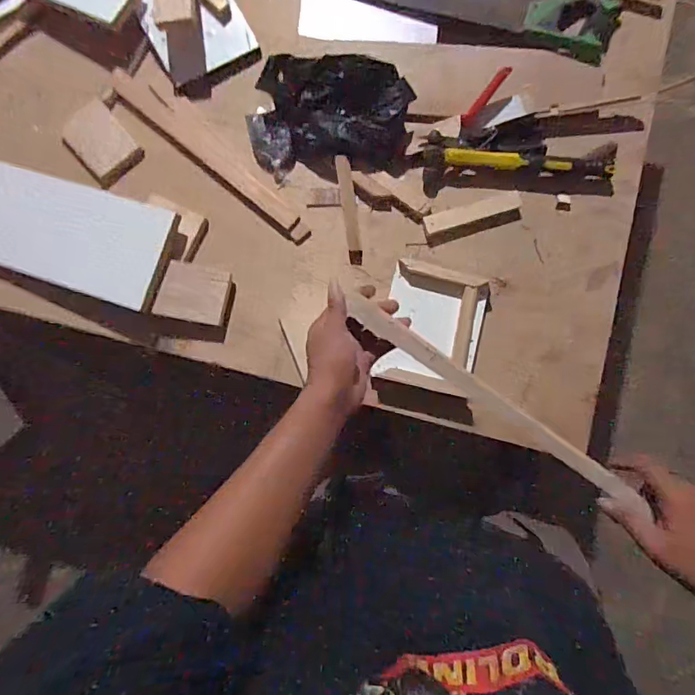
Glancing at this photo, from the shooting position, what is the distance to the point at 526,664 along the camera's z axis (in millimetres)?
288

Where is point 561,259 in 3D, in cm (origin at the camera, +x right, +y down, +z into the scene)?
(31.8, -13.1, 67.9)

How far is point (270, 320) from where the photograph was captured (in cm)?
71.7

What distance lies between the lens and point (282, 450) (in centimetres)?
46.1

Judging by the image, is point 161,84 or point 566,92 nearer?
point 566,92

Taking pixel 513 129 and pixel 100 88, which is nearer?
pixel 513 129

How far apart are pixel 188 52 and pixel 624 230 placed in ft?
2.323

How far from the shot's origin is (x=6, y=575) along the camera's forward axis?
17.19 inches

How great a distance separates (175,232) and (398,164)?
0.339 m

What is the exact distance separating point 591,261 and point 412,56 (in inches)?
15.65

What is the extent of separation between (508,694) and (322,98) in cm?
70.1

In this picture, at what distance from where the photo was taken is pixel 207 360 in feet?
2.348

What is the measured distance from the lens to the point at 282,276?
2.351 feet

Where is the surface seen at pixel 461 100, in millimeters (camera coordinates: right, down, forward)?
(165, -360, 654)

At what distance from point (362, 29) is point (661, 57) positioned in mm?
470

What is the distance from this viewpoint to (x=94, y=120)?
73.4 cm

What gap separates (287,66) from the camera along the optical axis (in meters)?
0.683

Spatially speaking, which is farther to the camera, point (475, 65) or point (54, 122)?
point (54, 122)

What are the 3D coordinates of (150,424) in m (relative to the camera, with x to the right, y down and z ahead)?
(-0.266, 0.102, 0.687)

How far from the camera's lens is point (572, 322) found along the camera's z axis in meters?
0.691

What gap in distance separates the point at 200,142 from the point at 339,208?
238 millimetres
